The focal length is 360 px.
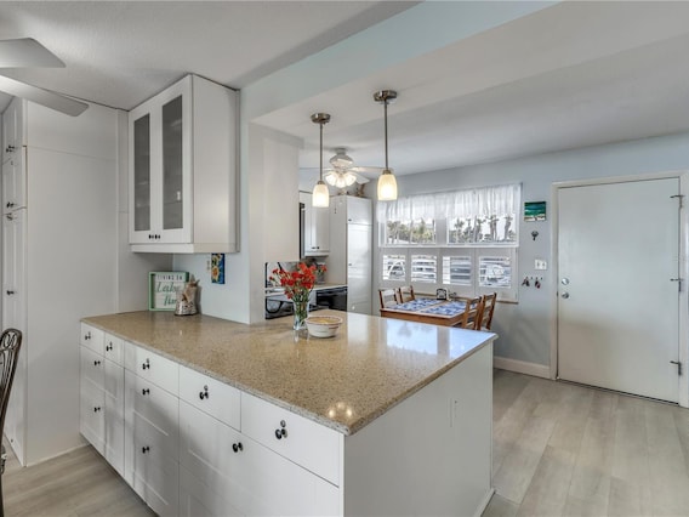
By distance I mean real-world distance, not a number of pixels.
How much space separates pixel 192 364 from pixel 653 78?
2999 mm

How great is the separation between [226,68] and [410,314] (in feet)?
8.13

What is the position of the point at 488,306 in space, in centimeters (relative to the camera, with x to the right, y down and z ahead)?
(154, 52, 399)

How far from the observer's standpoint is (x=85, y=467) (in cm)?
225

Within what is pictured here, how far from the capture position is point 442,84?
71.2 inches

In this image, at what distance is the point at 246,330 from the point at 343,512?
4.25 feet

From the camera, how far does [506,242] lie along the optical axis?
13.8ft

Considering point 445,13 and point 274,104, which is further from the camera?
point 274,104

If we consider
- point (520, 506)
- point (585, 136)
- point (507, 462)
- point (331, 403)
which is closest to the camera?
point (331, 403)

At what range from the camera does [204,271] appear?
8.70 ft

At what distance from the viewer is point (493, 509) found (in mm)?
1995

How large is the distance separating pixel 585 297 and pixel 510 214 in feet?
3.71

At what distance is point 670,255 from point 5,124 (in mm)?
5525

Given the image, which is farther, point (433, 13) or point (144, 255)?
point (144, 255)

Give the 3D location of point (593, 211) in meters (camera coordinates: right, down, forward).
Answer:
(2.45, -0.46, 3.69)

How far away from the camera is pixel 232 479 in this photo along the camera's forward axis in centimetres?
137

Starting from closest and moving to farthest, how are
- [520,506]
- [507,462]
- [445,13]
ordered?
[445,13] → [520,506] → [507,462]

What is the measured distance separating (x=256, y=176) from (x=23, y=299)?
1.68m

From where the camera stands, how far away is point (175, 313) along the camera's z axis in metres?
2.63

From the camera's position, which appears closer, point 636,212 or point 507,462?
point 507,462

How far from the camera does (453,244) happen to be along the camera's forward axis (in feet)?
15.0

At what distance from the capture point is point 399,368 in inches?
59.0

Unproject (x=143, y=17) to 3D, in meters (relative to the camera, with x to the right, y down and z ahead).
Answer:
(-0.89, -1.06, 1.56)
